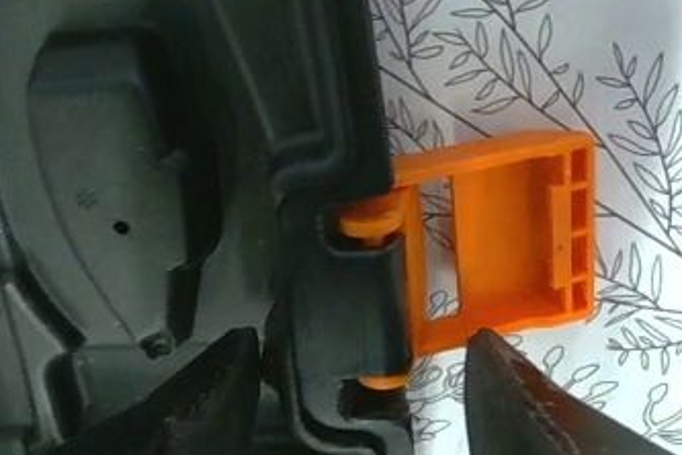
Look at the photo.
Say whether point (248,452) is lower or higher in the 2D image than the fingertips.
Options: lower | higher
lower
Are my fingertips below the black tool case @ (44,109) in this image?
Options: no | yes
yes
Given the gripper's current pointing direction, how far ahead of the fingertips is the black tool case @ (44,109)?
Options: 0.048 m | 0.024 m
0.024 m
